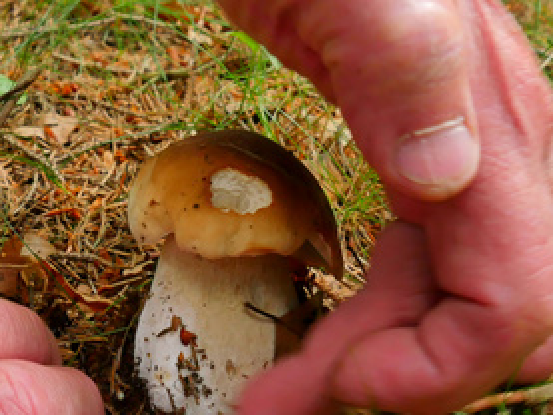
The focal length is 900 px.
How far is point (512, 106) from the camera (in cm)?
15.5
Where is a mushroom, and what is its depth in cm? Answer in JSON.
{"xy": [220, 266], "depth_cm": 23.3}
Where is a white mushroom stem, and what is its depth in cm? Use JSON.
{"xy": [208, 330], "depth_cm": 23.7}
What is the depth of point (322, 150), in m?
0.329
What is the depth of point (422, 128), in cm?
15.0
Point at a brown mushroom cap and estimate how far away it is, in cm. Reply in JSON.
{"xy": [234, 200], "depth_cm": 21.2}
